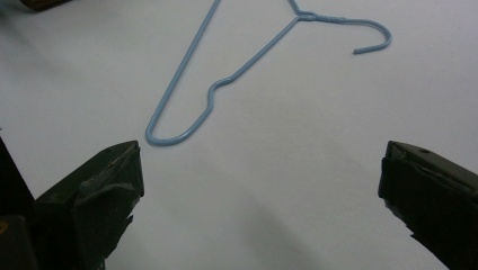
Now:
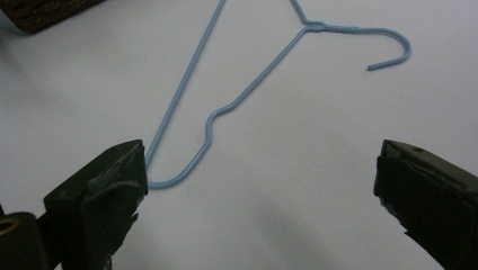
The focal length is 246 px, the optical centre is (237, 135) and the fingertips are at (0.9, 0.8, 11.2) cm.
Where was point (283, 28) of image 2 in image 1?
[277, 17]
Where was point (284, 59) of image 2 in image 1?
[278, 42]
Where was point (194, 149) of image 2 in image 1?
[196, 113]
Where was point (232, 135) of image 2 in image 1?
[232, 103]
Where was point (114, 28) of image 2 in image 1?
[119, 10]
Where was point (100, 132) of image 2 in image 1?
[107, 97]
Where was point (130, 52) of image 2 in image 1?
[135, 31]
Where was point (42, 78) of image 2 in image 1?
[48, 50]
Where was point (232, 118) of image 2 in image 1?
[232, 89]
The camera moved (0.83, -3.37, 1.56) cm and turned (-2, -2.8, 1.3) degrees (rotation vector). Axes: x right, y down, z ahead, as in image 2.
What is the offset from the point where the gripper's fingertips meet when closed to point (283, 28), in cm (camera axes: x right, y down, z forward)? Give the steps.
Match in image 1: (277, 17)
Lens distortion: small
With the camera's turn undone = (277, 17) rotated by (2, 2.8, -1.3) degrees = (287, 4)
Shift in y = 4 - 28 = -24 px
Pixels from centre = 4 - 135 = -131 px
Depth = (focal length * move down - pixels from centre * move ahead) / shift = (246 * (-3.37) - (-131) * 1.56) / (-24) = (-829.02 - (-204.36)) / (-24) = -624.66 / (-24) = 26.0 cm
Right of the camera = (x - centre x) * depth / focal length = (283 - 237) * 26.0 / 246 = 4.9 cm
Down from the camera = (y - centre y) * depth / focal length = (28 - 135) * 26.0 / 246 = -11.3 cm
From the fingertips = (right, down, depth) - fingertips = (4.9, -11.3, 26.0) - (0.9, 0.8, 11.2) = (4.0, -12.1, 14.8) cm
Is that point where the fingertips would close? no
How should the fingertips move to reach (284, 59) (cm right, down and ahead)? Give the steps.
Match in image 1: (278, 42)
Lens distortion: small
With the camera's turn undone = (278, 42) rotated by (2, 2.8, -1.3) degrees = (289, 30)
Shift in y = 30 - 59 = -29 px
Pixels from centre = 30 - 135 = -105 px
Depth = (focal length * move down - pixels from centre * move ahead) / shift = (246 * (-3.37) - (-105) * 1.56) / (-29) = (-829.02 - (-163.8)) / (-29) = -665.22 / (-29) = 22.9 cm
Right of the camera = (x - centre x) * depth / focal length = (284 - 237) * 22.9 / 246 = 4.4 cm
Down from the camera = (y - centre y) * depth / focal length = (59 - 135) * 22.9 / 246 = -7.1 cm
From the fingertips = (right, down, depth) - fingertips = (4.4, -7.1, 22.9) - (0.9, 0.8, 11.2) = (3.5, -7.9, 11.7) cm
Is that point where the fingertips would close? no
